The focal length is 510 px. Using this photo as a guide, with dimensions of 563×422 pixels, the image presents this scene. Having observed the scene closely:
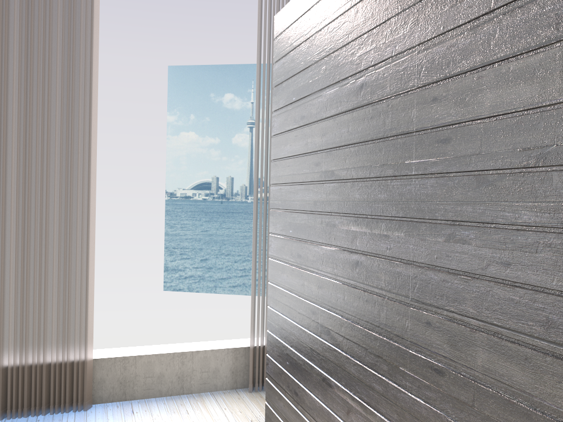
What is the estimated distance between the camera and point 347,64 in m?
1.90

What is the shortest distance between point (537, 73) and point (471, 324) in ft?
1.98

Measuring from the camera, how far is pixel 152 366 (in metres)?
3.03

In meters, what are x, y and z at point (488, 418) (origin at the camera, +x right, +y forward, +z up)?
(0.49, 1.21, -0.49)

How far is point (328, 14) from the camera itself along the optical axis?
2.06m

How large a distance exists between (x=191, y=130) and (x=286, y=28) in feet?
103

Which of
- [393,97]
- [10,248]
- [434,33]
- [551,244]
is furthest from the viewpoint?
[10,248]

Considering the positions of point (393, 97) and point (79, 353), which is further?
point (79, 353)

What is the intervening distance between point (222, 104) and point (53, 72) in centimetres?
3078

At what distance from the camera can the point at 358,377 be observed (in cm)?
179

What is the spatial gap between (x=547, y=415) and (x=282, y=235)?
5.14 ft

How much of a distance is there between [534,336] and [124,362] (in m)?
2.44

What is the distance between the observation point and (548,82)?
107 cm

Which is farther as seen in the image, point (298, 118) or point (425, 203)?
point (298, 118)

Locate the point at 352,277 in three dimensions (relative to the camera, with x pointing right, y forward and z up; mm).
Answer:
(253, 1839, -239)

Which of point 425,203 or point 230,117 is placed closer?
point 425,203

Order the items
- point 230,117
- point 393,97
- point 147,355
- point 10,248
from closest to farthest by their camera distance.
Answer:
1. point 393,97
2. point 10,248
3. point 147,355
4. point 230,117

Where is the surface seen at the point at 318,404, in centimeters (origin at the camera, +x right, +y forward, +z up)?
(15, 209, -78)

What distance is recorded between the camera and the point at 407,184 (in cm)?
153

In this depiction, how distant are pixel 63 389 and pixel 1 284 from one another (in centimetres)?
66

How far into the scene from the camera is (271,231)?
8.73 ft

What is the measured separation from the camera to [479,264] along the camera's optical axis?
1.25m

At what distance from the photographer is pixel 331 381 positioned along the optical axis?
78.1 inches
